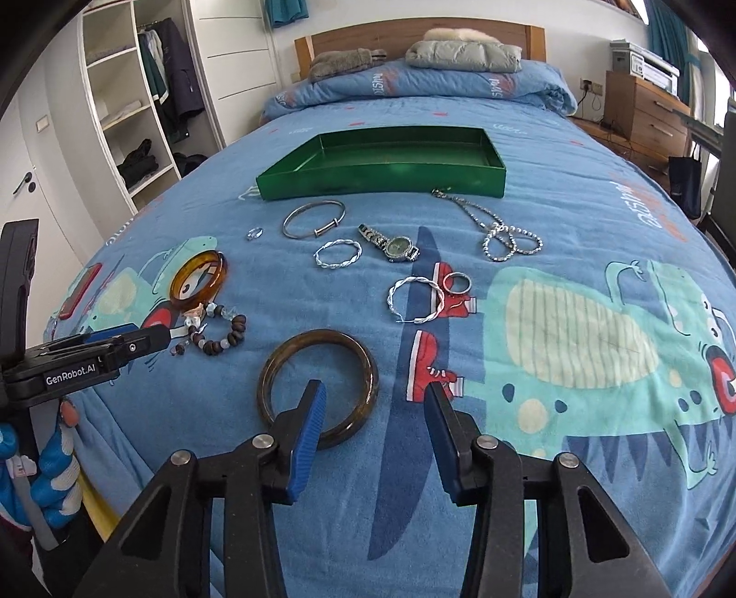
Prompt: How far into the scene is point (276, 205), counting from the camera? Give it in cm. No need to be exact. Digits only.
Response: 32

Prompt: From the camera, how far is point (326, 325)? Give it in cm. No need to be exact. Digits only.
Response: 19

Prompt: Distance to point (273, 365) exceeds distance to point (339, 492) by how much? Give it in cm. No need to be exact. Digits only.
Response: 5

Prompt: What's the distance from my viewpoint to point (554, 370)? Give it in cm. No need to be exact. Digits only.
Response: 14

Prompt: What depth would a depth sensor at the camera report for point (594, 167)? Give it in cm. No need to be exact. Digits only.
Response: 35

